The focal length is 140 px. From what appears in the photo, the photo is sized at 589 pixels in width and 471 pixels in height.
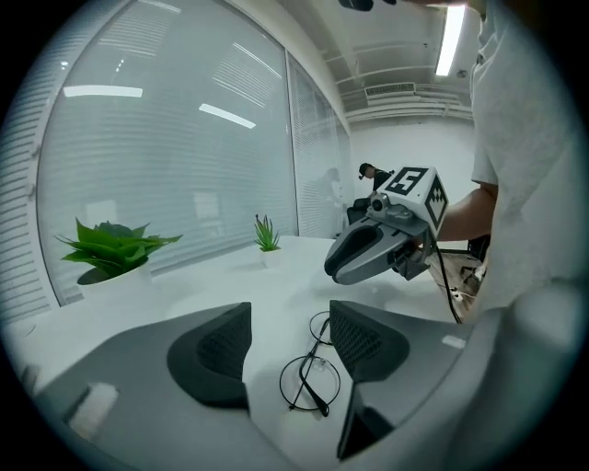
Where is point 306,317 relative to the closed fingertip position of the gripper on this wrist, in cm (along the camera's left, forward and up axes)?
(-0.9, 6.9, -6.4)

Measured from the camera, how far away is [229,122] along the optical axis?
444 mm

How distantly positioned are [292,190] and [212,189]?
1.642ft

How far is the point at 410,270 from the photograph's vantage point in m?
0.172

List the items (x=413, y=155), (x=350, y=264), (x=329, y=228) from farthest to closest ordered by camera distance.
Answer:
(x=413, y=155), (x=329, y=228), (x=350, y=264)

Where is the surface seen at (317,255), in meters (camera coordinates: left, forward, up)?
(-0.073, 0.423, -0.064)

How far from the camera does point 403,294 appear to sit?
0.646ft

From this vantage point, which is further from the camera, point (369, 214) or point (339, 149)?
point (339, 149)

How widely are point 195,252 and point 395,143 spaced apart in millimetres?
3400

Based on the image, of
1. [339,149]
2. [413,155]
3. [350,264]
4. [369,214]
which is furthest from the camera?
[413,155]

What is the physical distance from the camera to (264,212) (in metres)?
0.662

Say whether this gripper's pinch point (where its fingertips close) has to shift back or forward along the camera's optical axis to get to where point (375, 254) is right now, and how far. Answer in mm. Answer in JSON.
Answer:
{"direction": "forward", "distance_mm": 37}

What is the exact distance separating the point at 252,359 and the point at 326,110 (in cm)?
210.1

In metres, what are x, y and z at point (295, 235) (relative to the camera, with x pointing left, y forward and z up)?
(-0.010, 0.901, -0.002)

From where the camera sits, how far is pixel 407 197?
0.456ft

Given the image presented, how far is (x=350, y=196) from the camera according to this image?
2.158m

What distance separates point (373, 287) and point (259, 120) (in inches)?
32.23

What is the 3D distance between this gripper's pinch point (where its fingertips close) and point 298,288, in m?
0.152

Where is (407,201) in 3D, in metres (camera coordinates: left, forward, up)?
(-0.138, 0.140, 0.040)

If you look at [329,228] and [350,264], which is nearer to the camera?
[350,264]

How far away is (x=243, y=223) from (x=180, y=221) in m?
0.246

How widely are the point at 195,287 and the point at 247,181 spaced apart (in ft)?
1.518

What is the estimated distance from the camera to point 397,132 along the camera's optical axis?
2.011 metres

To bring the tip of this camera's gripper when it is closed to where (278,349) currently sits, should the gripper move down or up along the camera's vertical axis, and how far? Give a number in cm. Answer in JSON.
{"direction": "down", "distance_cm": 7.6}

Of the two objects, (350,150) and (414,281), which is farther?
(350,150)

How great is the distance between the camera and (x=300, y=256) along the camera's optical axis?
42.6 centimetres

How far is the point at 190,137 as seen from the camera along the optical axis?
0.341 meters
